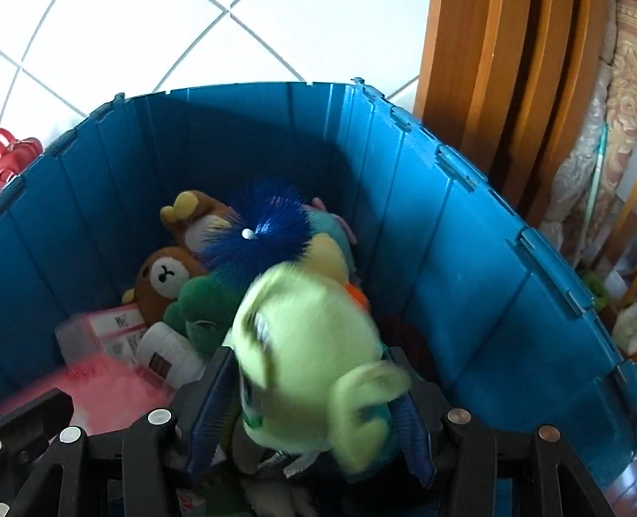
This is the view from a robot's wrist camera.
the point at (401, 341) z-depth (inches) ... 11
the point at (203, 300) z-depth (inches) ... 9
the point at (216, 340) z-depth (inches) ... 9
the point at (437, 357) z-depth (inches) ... 10
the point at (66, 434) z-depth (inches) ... 2
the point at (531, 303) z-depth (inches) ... 6
